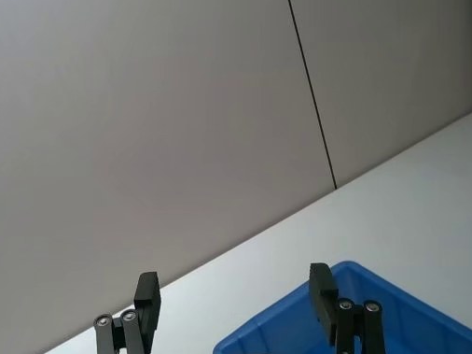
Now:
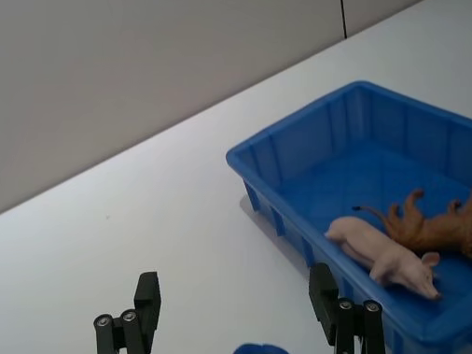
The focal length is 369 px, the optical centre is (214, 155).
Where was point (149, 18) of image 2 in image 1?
[143, 184]
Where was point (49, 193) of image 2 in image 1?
out of view
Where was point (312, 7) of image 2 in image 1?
[301, 163]
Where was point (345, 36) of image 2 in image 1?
[335, 187]
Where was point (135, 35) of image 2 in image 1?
[129, 200]
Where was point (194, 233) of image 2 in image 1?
out of view
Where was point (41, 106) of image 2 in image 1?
[30, 273]
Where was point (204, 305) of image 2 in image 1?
out of view
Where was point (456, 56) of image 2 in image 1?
[445, 218]
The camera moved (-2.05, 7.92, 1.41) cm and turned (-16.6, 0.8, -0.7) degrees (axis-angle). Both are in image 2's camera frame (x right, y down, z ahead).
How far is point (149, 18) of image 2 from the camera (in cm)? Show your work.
In image 1: (143, 184)
Lens distortion: small
Corrected for the turn = (143, 184) rotated by (16.6, -0.8, 0.7) degrees = (136, 75)
Disparity in y = 75 - 18 = 57 px
Pixels from centre = 75 - 155 = -80 px
Depth = (focal length * move down - pixels from centre * move ahead) / disparity = (369 * 7.92 - (-80) * 1.41) / 57 = (2922.48 - (-112.8)) / 57 = 3035.28 / 57 = 53.3 cm
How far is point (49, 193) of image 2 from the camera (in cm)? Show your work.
In image 1: out of view, so can't triangulate
Depth: about 55.3 cm
